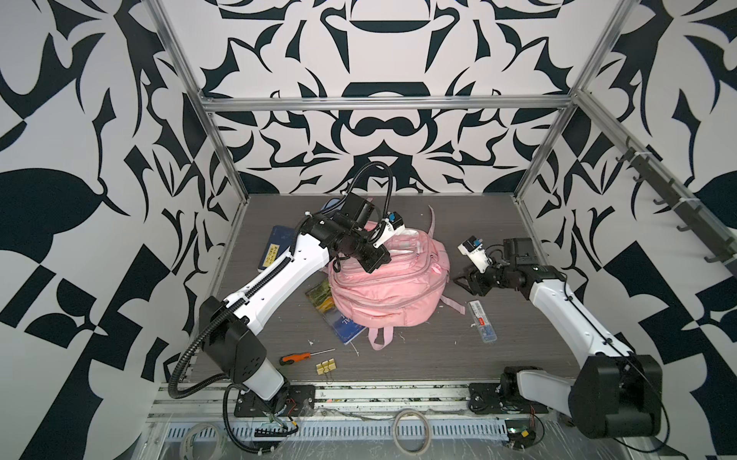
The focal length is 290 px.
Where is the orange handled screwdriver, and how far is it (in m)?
(286, 360), 0.798 m
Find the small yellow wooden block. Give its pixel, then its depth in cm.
(323, 367), 78.8 cm
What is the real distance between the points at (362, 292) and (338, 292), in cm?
6.9
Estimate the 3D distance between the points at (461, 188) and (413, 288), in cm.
68.0
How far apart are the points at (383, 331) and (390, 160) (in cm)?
67.1
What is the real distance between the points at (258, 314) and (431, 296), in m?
0.51
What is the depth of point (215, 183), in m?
1.08
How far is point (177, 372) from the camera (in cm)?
36.9
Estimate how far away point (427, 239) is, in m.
1.03
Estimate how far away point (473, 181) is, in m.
1.25
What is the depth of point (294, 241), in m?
0.52
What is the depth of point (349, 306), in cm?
75.8
